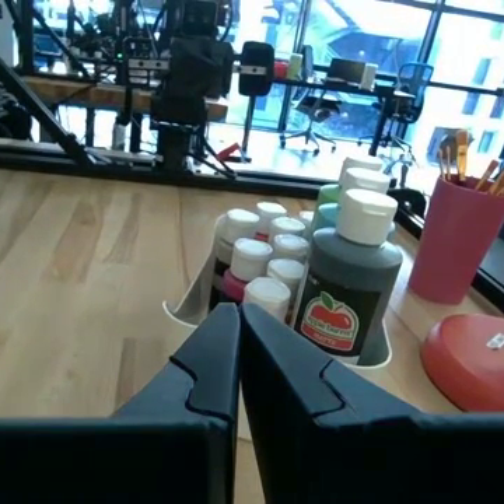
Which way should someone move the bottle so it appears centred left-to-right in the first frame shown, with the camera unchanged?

left

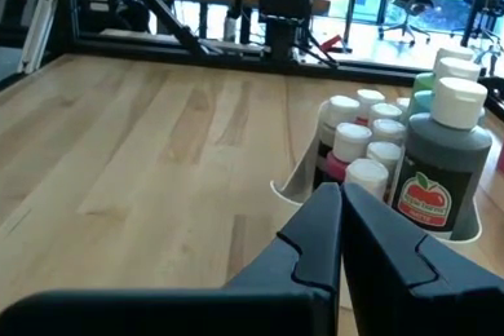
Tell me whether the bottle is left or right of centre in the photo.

right

